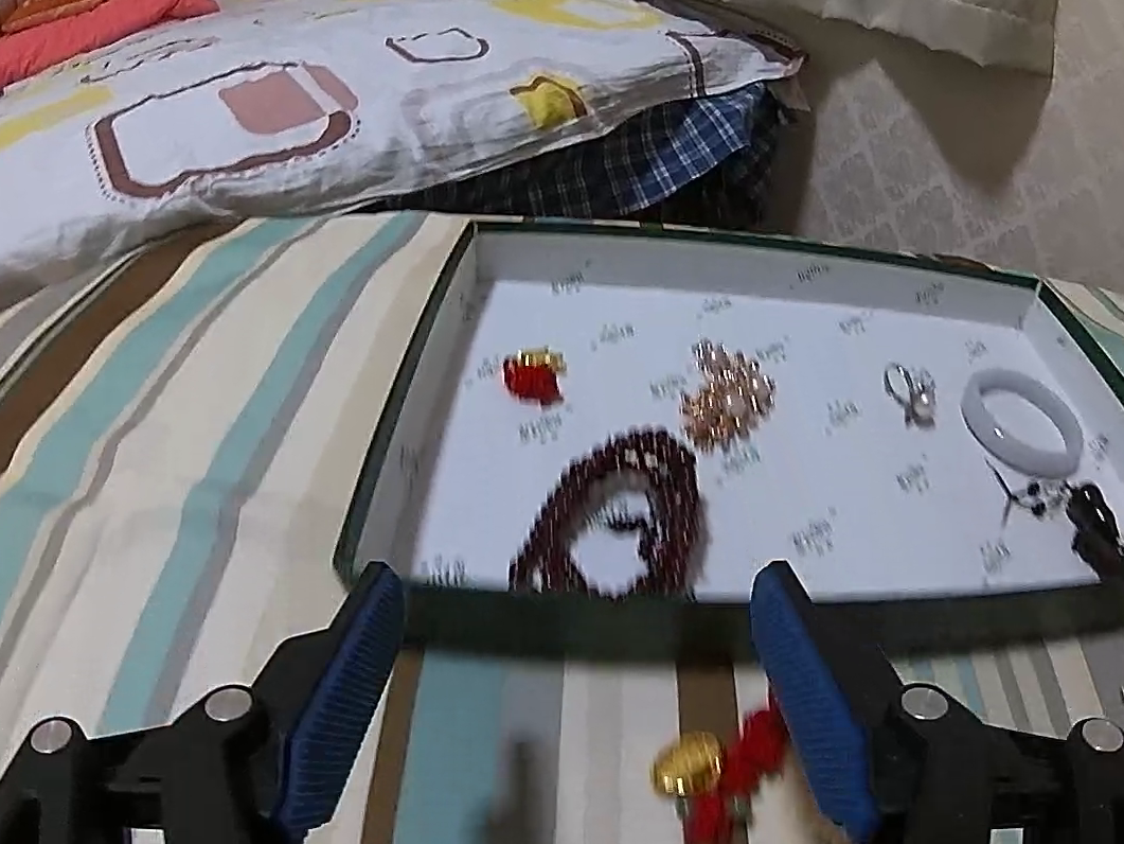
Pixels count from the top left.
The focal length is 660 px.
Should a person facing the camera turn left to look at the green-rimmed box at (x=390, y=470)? no
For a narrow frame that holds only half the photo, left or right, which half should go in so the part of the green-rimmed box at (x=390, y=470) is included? left
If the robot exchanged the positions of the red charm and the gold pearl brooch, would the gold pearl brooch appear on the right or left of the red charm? left
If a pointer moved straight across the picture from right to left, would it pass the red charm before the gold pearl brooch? no
